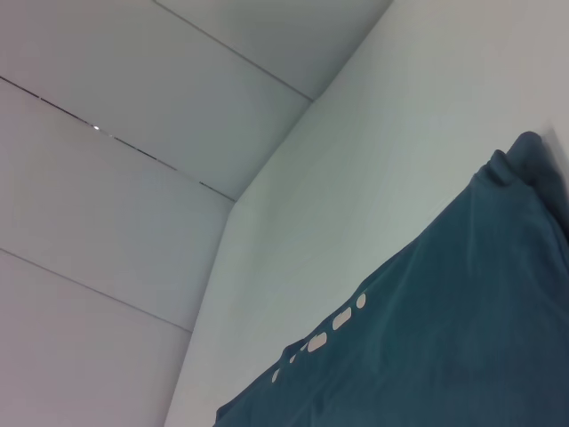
Operator: From where this photo was taken, how far away is the spot at (32,213), in m?
Robot: 1.076
Operator: What's the depth of the spot at (454,322) in this frame, in m?
Robot: 0.357
Operator: In this picture, how far from the camera is the spot at (300,106), in m?
Robot: 1.130
Operator: Estimate the distance between the camera and the spot at (203,80). I need it in m.
Robot: 1.103
